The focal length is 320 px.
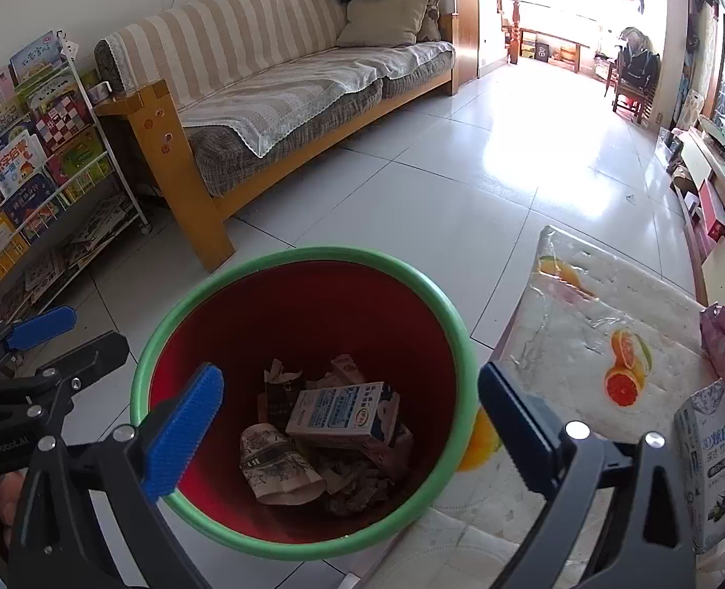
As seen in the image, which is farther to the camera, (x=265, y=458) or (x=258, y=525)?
(x=265, y=458)

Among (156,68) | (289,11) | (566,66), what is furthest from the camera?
(566,66)

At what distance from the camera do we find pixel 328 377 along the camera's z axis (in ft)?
1.251

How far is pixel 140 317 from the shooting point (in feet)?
2.717

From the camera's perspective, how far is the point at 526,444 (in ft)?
0.238

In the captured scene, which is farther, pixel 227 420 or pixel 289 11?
pixel 289 11

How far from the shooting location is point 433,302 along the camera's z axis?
220 mm

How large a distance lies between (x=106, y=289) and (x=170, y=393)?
3.520 feet

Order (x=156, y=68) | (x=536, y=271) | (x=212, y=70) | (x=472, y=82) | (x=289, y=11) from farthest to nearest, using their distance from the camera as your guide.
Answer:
(x=472, y=82)
(x=289, y=11)
(x=212, y=70)
(x=156, y=68)
(x=536, y=271)

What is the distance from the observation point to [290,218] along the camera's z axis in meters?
1.045

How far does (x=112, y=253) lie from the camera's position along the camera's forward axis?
104.1 centimetres

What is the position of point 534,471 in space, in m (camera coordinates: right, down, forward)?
(0.045, 0.047, 0.065)

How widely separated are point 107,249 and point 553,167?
6.714 ft

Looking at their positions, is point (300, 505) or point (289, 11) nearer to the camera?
point (300, 505)

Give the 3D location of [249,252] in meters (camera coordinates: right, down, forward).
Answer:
(-0.356, -0.131, 0.960)

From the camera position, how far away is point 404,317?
25.4 centimetres

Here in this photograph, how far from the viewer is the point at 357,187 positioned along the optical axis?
3.689 ft

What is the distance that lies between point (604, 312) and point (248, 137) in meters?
0.861

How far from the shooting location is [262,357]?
0.343 m

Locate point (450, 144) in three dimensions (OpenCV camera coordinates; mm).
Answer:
(413, -686, 1312)

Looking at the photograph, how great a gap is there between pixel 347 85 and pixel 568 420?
3.729ft

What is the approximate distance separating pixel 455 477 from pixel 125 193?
150.3 cm

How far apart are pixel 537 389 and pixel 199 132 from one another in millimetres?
926
